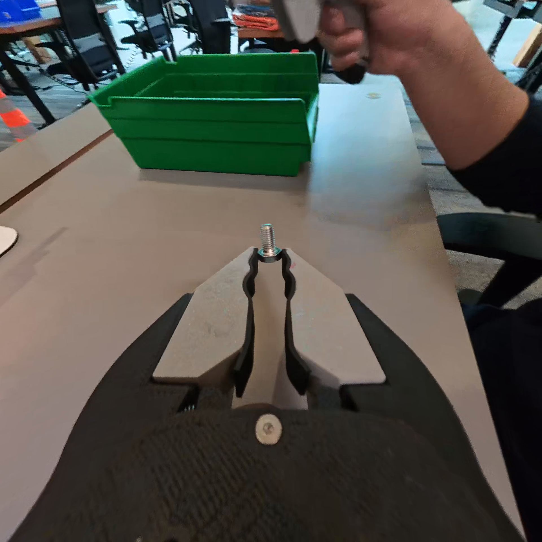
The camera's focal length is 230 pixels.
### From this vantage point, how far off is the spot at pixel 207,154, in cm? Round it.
33 centimetres.

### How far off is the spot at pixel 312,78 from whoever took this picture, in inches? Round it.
16 inches.

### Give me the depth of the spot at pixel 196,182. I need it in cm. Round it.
35 centimetres.

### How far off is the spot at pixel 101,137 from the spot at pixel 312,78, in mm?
423 millimetres.

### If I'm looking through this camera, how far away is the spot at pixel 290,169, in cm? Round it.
33 centimetres.

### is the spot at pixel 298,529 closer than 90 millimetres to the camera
Yes.

